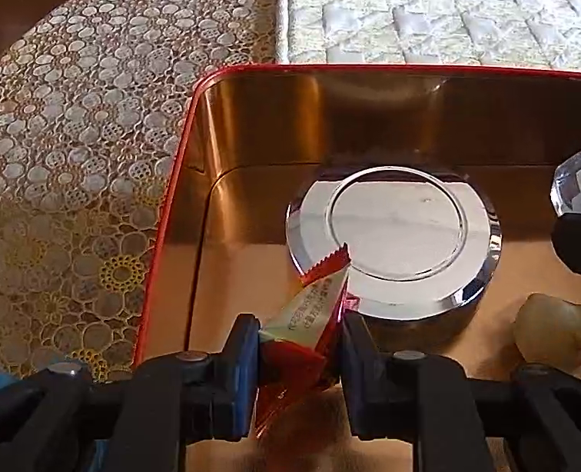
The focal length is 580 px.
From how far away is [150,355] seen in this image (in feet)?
0.467

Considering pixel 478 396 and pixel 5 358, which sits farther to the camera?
pixel 5 358

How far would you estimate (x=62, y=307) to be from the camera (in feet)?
0.717

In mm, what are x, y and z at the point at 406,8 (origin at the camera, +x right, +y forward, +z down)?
(72, 334, -141)

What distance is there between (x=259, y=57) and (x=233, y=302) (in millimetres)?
162

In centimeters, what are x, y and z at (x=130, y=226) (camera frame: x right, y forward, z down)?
(-6.9, 24.3, -0.4)

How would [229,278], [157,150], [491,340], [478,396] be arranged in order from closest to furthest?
[478,396] < [491,340] < [229,278] < [157,150]

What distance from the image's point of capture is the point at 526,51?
304 mm

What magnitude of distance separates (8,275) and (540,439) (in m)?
0.221

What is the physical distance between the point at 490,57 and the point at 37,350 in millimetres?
273

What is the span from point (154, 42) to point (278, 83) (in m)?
0.159

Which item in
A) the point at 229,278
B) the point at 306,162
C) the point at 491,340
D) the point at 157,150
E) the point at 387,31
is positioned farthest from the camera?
the point at 387,31

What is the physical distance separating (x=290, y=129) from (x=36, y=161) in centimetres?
13.8

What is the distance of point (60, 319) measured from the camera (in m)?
0.216

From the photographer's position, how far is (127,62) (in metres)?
0.316

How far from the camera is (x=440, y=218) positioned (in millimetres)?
194

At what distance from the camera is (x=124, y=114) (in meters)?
0.289

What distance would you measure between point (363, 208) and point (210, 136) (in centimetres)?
6.3

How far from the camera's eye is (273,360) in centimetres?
13.7

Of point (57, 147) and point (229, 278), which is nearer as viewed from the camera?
point (229, 278)

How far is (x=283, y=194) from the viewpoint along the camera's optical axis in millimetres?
234

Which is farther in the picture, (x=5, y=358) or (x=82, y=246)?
(x=82, y=246)

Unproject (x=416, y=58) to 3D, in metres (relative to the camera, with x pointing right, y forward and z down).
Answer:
(0.070, 0.302, -0.097)
